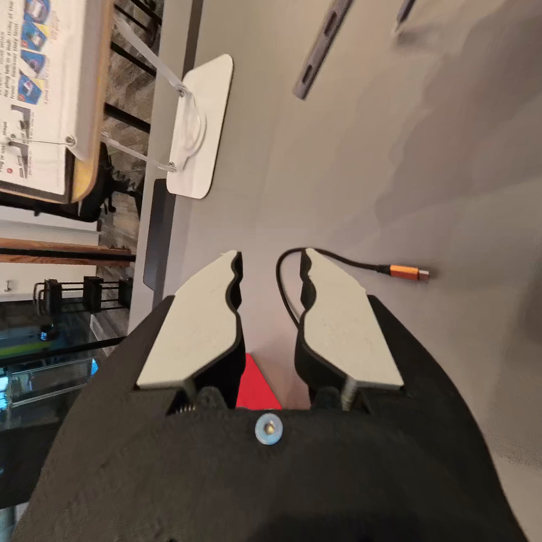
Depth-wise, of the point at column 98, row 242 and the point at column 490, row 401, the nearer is the point at column 490, row 401.
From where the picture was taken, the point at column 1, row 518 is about 332.9 cm away.
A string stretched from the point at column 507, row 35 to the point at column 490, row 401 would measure 25.5 cm.
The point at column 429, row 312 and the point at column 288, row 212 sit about 17.8 cm from each other.
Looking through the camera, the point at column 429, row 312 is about 18.4 cm away.
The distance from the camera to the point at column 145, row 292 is 56.3 cm.
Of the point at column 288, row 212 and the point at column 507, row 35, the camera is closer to the point at column 507, row 35.
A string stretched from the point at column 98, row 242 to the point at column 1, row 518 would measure 427.0 cm.
